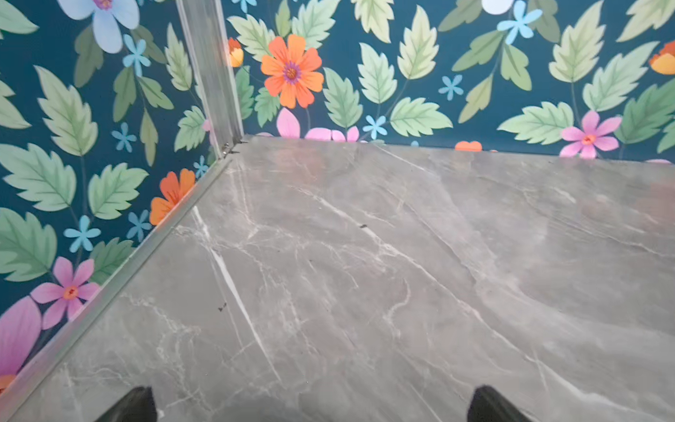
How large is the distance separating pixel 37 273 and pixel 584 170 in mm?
549

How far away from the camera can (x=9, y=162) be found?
23.5 cm

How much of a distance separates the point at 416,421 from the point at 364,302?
0.080 metres

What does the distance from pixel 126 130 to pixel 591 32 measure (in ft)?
1.651

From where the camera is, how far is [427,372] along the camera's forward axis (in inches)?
7.87

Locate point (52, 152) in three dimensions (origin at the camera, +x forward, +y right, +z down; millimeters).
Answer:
(265, -248, -48)

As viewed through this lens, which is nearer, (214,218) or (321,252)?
(321,252)

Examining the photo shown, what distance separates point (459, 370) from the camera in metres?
0.202

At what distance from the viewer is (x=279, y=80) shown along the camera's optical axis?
0.445 metres

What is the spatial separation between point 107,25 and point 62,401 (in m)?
0.312

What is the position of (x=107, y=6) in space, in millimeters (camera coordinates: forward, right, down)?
(305, -225, -186)

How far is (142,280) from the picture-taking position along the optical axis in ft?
0.849

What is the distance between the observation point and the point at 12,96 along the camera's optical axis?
0.769ft

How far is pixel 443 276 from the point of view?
0.855 feet

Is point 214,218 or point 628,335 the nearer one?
point 628,335

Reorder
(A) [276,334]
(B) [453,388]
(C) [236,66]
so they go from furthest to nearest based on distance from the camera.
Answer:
(C) [236,66] → (A) [276,334] → (B) [453,388]

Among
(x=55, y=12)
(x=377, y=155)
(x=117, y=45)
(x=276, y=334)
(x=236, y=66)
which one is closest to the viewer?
(x=276, y=334)

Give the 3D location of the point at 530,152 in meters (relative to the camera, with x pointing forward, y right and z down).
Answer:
(0.440, 0.247, -0.069)

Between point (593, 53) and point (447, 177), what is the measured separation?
0.195 meters

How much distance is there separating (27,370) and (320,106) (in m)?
0.399

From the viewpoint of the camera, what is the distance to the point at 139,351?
0.689 ft

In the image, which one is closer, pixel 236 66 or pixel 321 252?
pixel 321 252

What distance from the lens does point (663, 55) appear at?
36.6 centimetres
